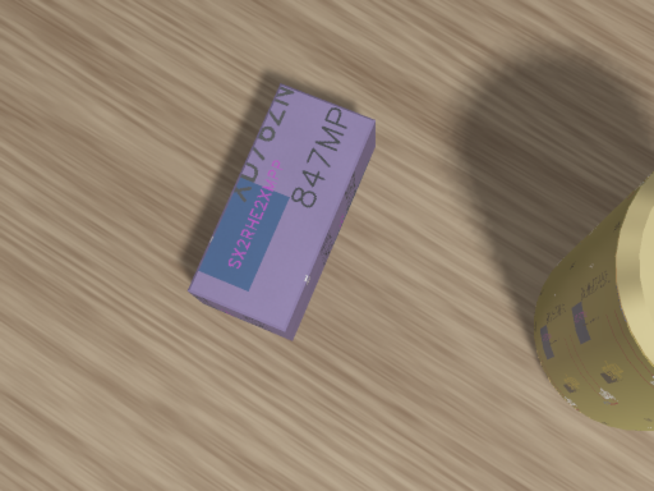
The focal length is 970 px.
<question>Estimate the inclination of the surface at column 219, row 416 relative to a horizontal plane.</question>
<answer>~0°</answer>
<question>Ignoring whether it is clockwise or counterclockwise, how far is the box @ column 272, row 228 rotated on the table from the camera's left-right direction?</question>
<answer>~67°</answer>
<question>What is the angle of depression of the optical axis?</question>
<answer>~78°</answer>
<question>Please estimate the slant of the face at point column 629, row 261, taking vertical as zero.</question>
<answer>~45°</answer>
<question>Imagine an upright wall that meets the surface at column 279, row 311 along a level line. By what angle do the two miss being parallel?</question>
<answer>~90°</answer>
